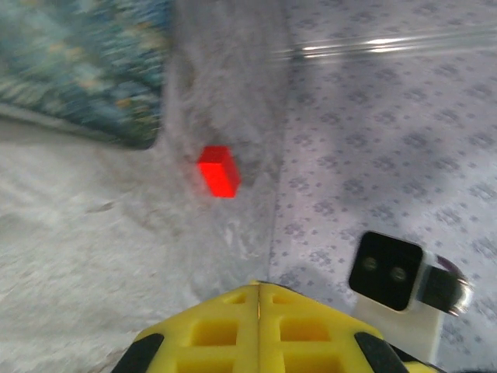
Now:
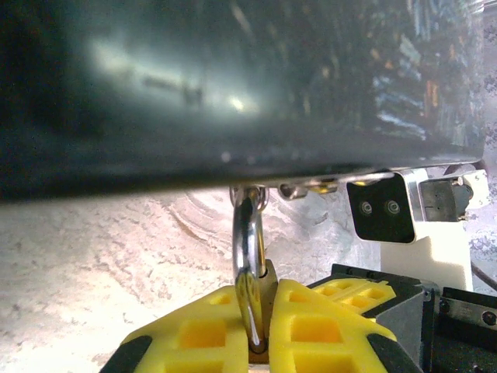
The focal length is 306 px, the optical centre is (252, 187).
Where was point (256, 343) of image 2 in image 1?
moved
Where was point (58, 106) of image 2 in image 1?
moved
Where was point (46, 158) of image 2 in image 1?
moved
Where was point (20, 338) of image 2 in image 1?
out of view
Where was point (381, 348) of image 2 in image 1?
on the gripper
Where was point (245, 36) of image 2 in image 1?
out of view
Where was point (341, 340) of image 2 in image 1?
on the gripper
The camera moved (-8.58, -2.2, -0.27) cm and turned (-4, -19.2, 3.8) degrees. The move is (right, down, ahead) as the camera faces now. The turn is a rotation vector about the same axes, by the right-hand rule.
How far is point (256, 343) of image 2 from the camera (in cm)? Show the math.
In image 1: it moved, so can't triangulate
Depth ≈ 6.6 cm
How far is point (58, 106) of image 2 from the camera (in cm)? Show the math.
In image 1: it moved, so can't triangulate
Depth ≈ 3.3 cm
